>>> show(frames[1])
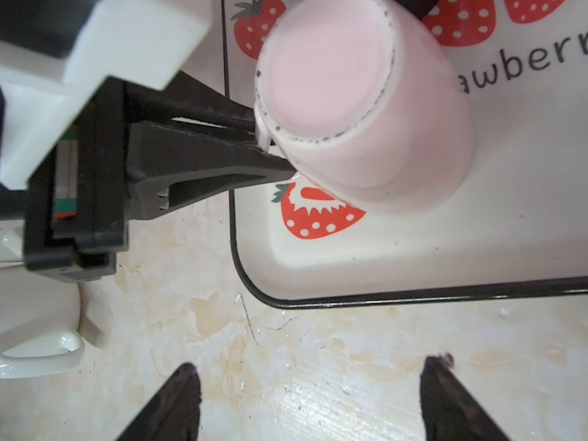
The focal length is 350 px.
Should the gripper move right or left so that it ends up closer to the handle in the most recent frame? Left
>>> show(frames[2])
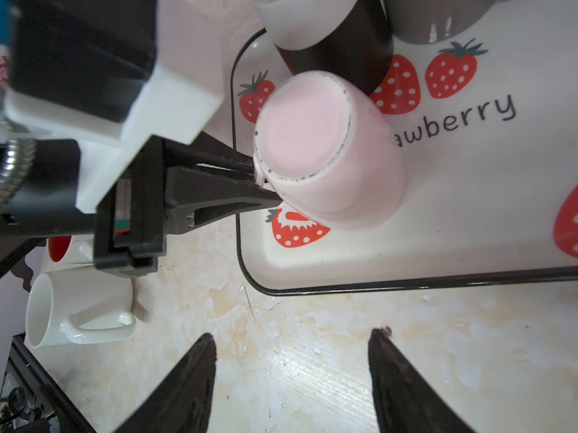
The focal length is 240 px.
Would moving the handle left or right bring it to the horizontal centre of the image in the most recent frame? Right
